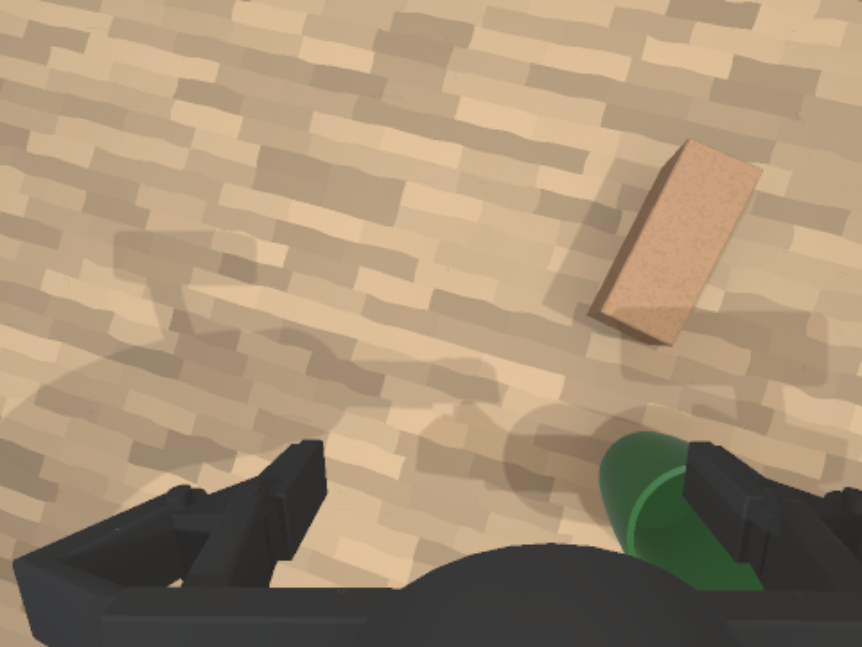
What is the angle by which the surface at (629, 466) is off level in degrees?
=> about 88°
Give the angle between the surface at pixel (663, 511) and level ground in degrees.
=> about 0°
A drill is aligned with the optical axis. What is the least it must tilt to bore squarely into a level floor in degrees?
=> about 11°
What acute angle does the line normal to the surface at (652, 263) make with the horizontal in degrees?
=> about 90°
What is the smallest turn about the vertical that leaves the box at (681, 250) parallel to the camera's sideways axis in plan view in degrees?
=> about 63°
